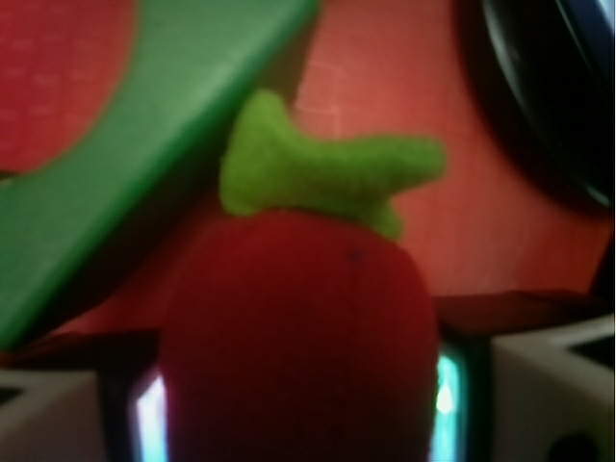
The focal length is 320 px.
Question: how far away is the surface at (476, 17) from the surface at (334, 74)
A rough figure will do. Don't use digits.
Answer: four centimetres

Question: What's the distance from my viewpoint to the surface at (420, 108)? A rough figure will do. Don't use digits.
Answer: seven centimetres

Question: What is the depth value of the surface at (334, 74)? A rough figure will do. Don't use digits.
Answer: seven centimetres

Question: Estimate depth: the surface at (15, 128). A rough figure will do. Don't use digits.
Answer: six centimetres

